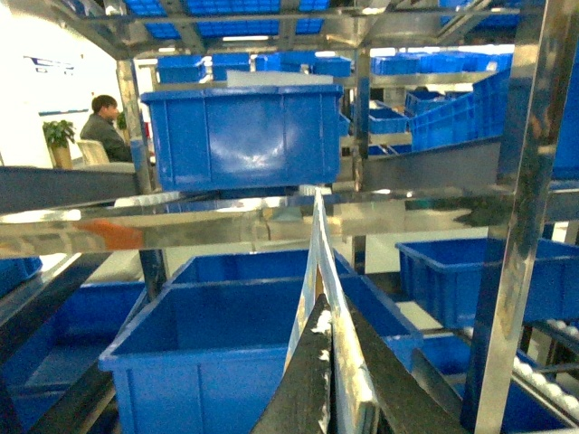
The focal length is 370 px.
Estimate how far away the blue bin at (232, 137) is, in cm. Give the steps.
True span ≈ 32.2 cm
Endpoints: (154, 142), (339, 132)
Span in pixels = √((339 − 154)² + (142 − 132)²) = 185 px
Depth = focal length × true span ÷ span in pixels = 370 × 32.2 ÷ 185 = 64.4 cm
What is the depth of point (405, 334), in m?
0.555
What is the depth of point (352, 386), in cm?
6.9
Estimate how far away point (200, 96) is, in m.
0.611
